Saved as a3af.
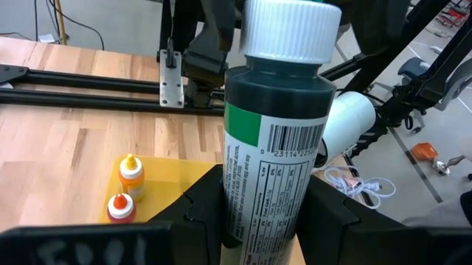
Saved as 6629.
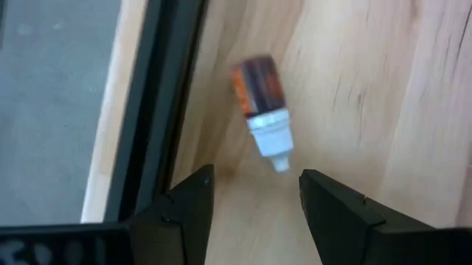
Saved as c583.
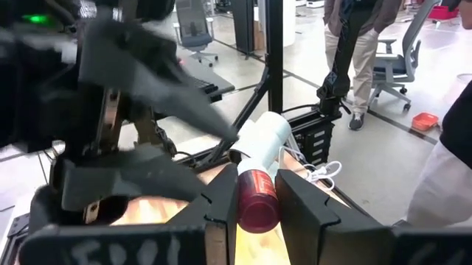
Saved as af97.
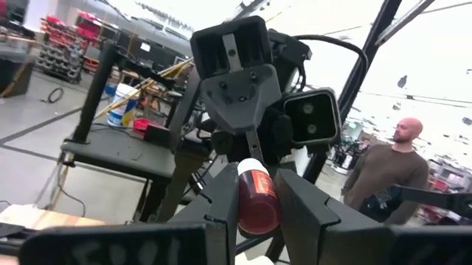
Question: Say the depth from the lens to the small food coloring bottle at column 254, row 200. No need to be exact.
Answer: 9 cm

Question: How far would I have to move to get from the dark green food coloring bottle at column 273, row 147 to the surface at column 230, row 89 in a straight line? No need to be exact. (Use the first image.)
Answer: 2 cm

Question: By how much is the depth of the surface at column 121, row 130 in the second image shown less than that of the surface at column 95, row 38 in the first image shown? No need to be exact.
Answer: 165 cm

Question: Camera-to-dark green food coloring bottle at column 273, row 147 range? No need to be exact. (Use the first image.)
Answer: 7 cm

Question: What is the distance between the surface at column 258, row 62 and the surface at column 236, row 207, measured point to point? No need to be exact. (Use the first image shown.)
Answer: 5 cm

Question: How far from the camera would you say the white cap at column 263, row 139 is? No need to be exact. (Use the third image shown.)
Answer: 57 cm

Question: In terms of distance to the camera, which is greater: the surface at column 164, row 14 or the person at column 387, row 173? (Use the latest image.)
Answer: The surface at column 164, row 14

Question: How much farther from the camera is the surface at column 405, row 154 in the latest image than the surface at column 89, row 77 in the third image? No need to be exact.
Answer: 163 cm

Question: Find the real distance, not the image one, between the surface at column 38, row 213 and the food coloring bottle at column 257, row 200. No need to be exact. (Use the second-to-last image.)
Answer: 13 cm

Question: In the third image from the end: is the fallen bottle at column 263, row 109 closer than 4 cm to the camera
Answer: No

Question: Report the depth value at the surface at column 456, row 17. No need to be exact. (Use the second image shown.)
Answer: 10 cm

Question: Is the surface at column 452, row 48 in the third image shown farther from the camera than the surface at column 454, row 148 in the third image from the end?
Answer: Yes

